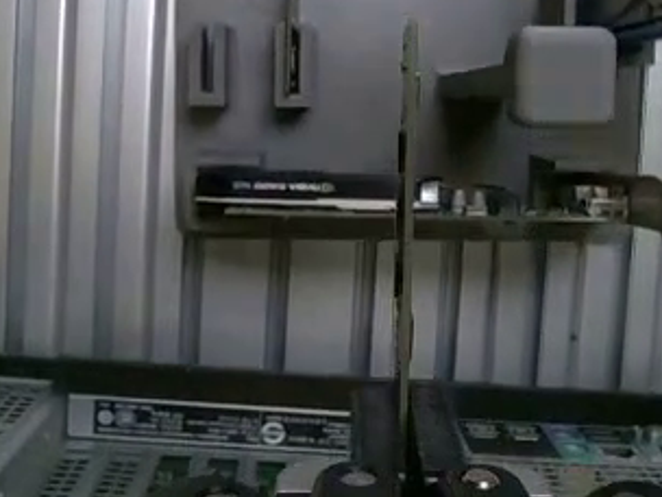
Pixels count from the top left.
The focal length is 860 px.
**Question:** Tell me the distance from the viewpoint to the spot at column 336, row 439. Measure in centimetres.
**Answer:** 38.7 centimetres

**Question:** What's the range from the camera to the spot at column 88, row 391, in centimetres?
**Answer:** 38.1 centimetres

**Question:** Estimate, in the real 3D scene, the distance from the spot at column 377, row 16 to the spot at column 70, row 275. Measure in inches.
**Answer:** 7.1 inches

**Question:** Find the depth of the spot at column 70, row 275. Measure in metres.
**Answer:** 0.389 metres

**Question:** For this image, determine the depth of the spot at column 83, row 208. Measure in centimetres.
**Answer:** 38.4 centimetres

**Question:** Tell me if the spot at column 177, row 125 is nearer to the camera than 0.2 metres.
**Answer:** Nope

